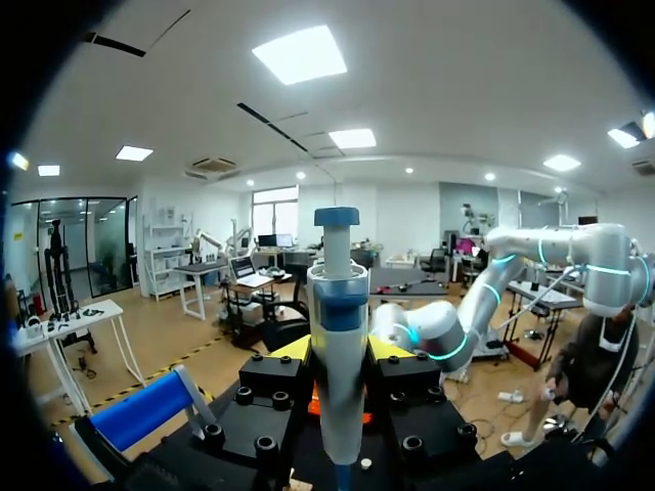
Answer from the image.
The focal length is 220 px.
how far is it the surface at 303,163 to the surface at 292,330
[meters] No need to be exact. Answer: A straight line from the surface at 303,163 to the surface at 292,330 would be 3.3 m long.
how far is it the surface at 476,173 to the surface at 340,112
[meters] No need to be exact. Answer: A straight line from the surface at 476,173 to the surface at 340,112 would be 3.2 m long.
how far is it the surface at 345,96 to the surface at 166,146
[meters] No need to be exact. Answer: A straight line from the surface at 345,96 to the surface at 166,146 would be 2.6 m long.
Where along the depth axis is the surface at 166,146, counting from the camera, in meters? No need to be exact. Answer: The distance from the camera to the surface at 166,146 is 2.1 m.
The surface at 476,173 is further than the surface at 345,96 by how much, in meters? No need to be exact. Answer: Measured from the camera, the surface at 476,173 sits behind the surface at 345,96 by 1.9 m.
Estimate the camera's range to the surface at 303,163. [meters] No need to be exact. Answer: The surface at 303,163 is at a depth of 3.8 m.
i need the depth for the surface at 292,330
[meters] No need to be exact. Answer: The surface at 292,330 has a depth from the camera of 1.4 m.
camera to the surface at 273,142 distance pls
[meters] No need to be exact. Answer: Looking through the camera, the surface at 273,142 is about 2.9 m away.
